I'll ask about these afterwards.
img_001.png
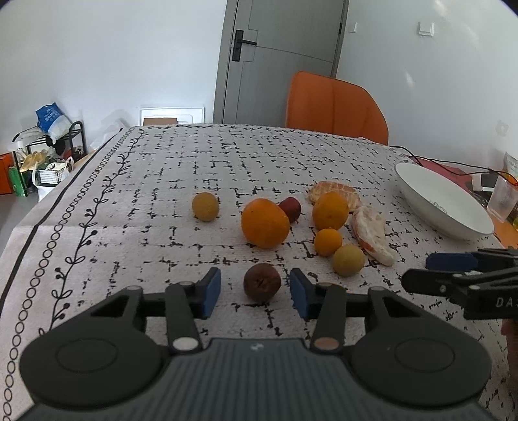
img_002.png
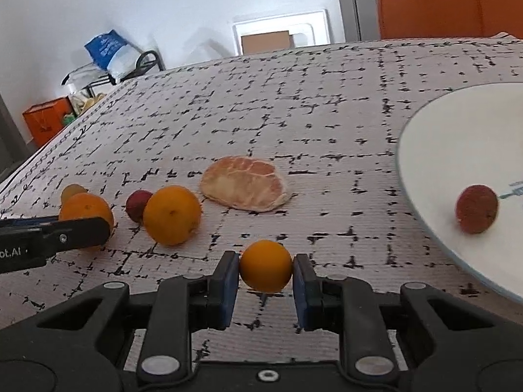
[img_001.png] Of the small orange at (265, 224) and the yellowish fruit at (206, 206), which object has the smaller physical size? The yellowish fruit.
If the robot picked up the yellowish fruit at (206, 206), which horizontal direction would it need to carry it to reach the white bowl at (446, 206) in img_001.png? Right.
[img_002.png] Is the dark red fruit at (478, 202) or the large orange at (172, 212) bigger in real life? The large orange.
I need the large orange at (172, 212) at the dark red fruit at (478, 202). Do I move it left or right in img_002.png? Right.
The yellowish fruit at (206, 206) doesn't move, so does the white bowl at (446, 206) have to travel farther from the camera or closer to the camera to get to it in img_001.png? Closer.
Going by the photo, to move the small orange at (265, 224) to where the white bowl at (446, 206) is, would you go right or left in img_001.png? Right.
